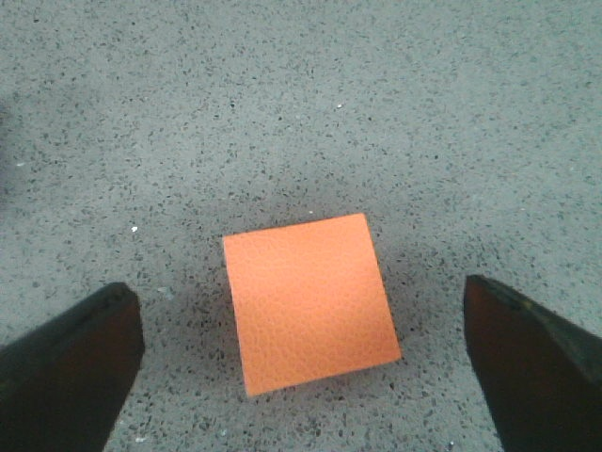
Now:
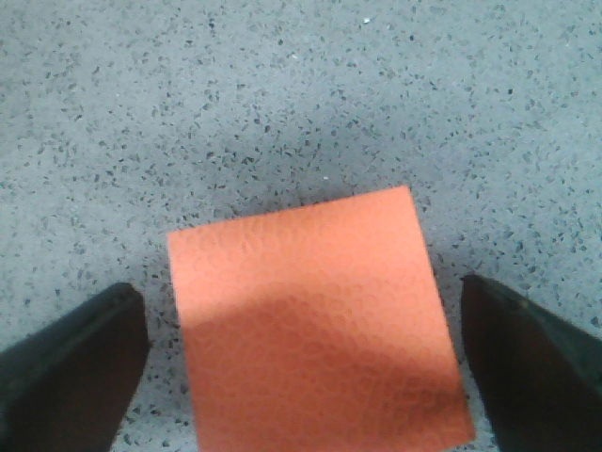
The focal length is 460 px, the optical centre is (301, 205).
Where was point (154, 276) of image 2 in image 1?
[191, 277]
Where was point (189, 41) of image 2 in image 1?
[216, 116]
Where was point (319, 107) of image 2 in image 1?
[306, 164]
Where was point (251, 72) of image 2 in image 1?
[260, 138]
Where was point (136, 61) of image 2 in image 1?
[179, 128]
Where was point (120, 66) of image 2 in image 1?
[168, 131]
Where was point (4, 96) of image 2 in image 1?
[84, 149]
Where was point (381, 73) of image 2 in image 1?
[349, 142]
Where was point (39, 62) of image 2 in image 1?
[109, 126]
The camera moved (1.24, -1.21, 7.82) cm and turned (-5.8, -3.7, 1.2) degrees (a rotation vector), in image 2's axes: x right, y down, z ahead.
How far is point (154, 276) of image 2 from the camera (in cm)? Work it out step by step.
Match in image 1: (191, 277)
Lens distortion: small
Corrected for the turn = (191, 277) rotated by (5.8, 3.7, -1.2) degrees = (224, 231)
Parallax in x = 224 − 154 = 70 px
Pixels from centre = 224 − 301 = -77 px
Depth = (focal length × move right − pixels from centre × move ahead) ÷ parallax = (460 × 1.24 − (-77) × 7.82) ÷ 70 = (570.4 − (-602.14)) ÷ 70 = 1172.54 ÷ 70 = 16.8 cm
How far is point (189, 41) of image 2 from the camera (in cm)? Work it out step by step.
Match in image 1: (216, 116)
Lens distortion: small
Corrected for the turn = (216, 116) rotated by (5.8, 3.7, -1.2) degrees = (242, 69)
Parallax in x = 242 − 189 = 53 px
Pixels from centre = 242 − 301 = -59 px
Depth = (focal length × move right − pixels from centre × move ahead) ÷ parallax = (460 × 1.24 − (-59) × 7.82) ÷ 53 = (570.4 − (-461.38)) ÷ 53 = 1031.78 ÷ 53 = 19.5 cm
